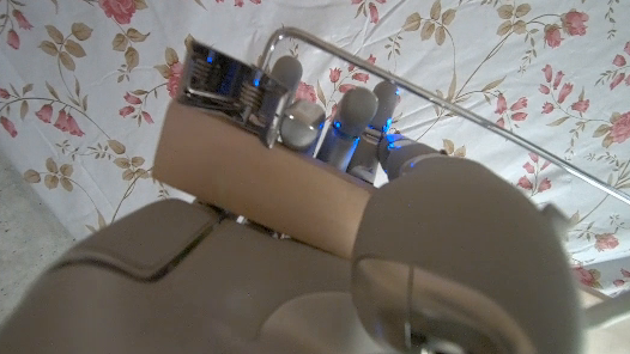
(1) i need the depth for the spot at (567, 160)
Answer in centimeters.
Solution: About 45.1 centimeters.
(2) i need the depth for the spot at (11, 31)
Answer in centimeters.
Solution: Roughly 33.3 centimeters from the viewpoint.
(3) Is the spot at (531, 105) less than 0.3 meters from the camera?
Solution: no
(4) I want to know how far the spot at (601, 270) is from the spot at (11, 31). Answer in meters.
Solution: I get 1.049 meters.
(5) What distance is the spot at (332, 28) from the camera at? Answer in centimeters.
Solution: The camera is 36.3 centimeters from the spot at (332, 28).
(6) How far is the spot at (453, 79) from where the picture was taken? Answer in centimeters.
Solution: I'd estimate 39.6 centimeters.
